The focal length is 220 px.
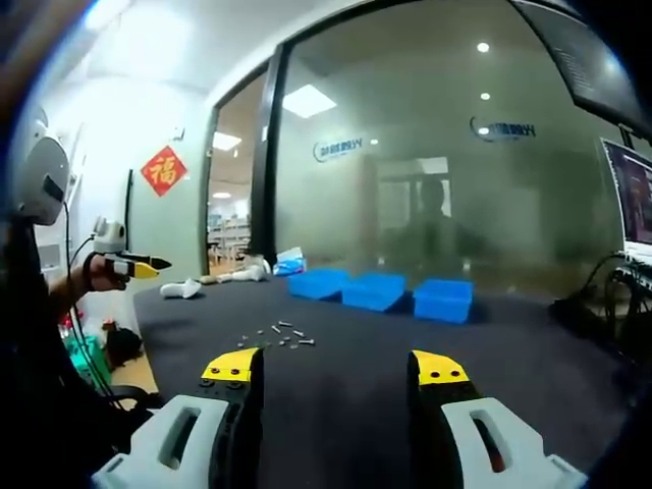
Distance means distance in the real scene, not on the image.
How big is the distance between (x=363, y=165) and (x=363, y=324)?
0.587 m

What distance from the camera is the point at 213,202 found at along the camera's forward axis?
1651 mm

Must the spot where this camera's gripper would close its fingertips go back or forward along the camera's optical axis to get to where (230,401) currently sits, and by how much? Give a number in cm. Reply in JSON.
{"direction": "back", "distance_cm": 7.1}

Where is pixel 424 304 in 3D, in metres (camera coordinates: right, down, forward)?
(0.172, 0.104, 0.393)

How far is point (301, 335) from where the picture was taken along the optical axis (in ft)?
1.132

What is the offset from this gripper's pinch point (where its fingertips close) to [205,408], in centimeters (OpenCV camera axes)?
(-5.6, -0.2, -7.9)

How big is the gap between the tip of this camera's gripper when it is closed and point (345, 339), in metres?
0.224

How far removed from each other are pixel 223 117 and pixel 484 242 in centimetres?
215.9

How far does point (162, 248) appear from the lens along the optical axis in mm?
1326

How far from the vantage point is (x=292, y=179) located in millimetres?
970

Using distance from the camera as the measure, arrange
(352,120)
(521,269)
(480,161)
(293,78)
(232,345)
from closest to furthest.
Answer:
(232,345) → (521,269) → (480,161) → (352,120) → (293,78)

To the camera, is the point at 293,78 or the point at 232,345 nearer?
the point at 232,345

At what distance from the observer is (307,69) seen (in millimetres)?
876

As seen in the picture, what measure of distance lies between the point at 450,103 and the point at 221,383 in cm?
85.2

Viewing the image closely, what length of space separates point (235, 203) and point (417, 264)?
56.35 inches

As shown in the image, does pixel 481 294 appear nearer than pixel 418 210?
Yes

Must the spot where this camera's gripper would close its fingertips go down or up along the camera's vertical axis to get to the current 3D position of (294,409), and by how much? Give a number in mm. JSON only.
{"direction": "down", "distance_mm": 104}

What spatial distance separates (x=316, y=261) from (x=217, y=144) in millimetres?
1566

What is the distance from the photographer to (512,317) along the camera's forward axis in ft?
1.095

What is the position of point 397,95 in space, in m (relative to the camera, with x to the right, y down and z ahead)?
(0.231, -0.592, 0.639)

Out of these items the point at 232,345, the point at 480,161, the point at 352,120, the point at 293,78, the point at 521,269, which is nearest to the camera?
the point at 232,345

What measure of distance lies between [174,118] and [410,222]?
6.723 ft

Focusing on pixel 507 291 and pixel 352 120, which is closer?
pixel 507 291

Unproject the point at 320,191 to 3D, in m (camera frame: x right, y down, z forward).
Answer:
(-0.069, -0.253, 0.880)

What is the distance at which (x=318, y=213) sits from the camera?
896 mm

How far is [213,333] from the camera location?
0.323m

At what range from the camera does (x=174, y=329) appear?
307mm
